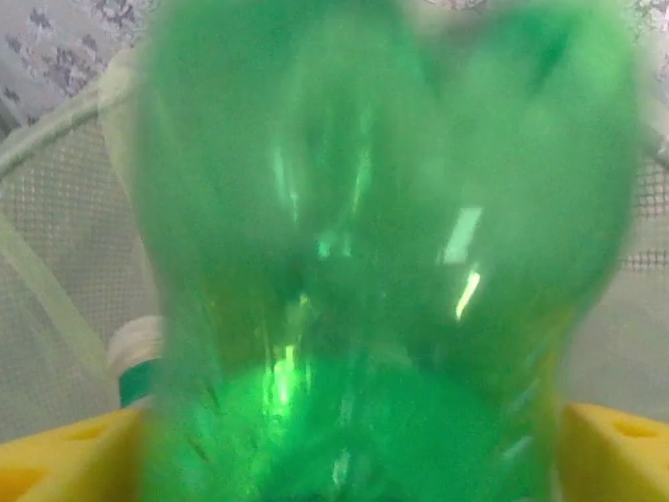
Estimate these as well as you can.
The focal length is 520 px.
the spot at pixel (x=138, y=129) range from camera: 20cm
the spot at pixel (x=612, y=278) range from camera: 18cm
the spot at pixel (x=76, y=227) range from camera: 20cm
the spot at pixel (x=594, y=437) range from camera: 8cm
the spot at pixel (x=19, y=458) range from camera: 7cm
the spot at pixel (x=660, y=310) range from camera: 16cm
